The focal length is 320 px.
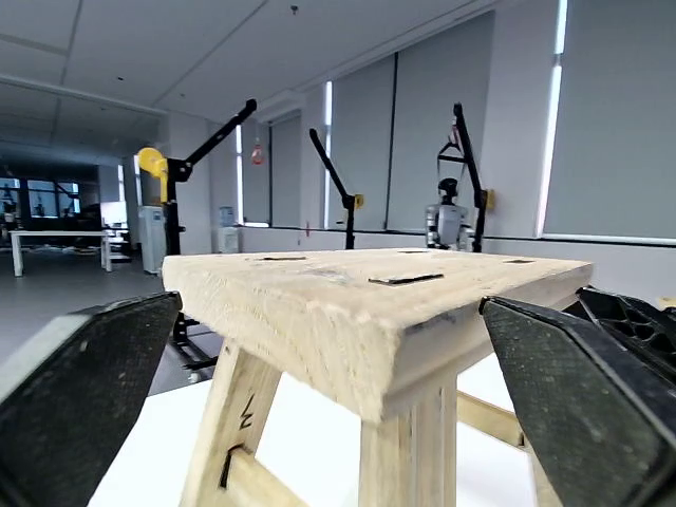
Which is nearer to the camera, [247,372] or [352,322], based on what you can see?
[352,322]

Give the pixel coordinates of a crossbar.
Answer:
(496, 417)

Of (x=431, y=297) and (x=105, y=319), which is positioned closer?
(x=105, y=319)

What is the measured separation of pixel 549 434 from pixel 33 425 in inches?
3.69

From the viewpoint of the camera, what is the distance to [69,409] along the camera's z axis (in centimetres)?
5.7

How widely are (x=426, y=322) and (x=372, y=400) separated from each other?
0.023m

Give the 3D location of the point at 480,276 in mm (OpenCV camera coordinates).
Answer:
(63, 0, 141)

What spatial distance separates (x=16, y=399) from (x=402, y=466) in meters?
0.090

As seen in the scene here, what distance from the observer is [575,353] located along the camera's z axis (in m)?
0.061

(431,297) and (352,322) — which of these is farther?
(431,297)

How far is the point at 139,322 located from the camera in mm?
78

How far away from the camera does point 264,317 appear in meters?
0.099

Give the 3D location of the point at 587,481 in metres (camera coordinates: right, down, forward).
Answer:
(0.044, 0.036, 0.055)

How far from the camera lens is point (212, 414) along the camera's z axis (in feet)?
0.469

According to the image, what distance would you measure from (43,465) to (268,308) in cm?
5.7

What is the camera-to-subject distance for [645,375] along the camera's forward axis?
54mm

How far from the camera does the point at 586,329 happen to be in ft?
0.216

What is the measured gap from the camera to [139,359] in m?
0.078
